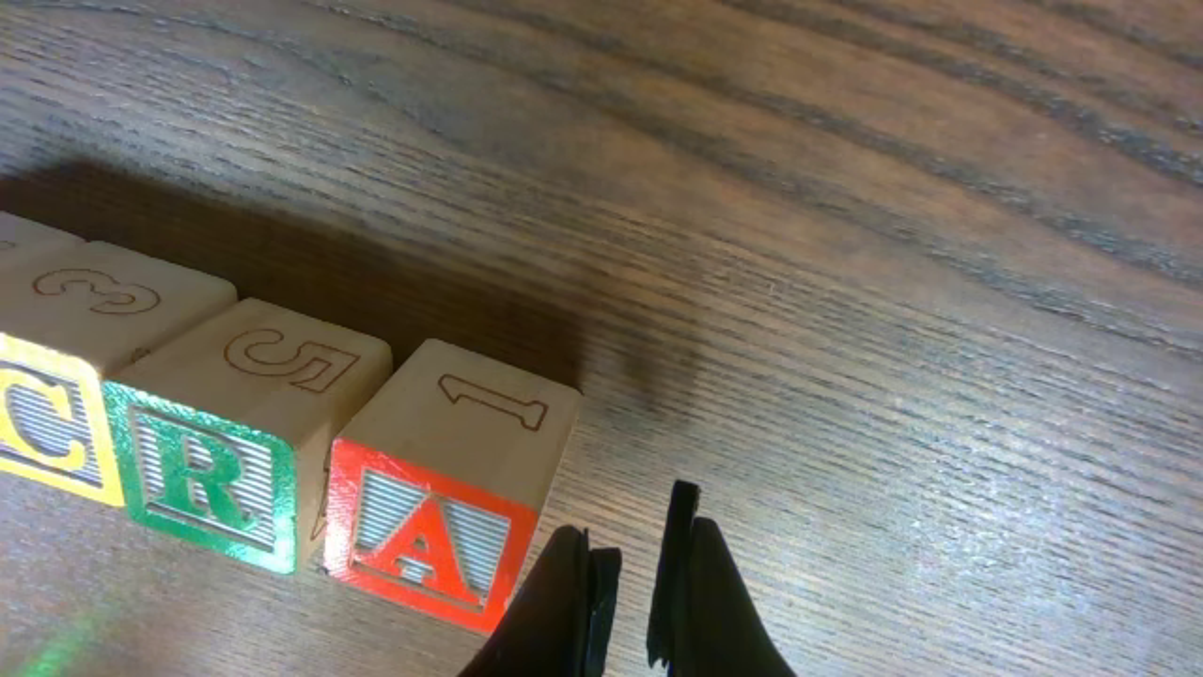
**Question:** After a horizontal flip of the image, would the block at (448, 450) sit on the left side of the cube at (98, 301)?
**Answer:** yes

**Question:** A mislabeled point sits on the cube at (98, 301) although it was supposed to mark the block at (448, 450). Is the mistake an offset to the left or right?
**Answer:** left

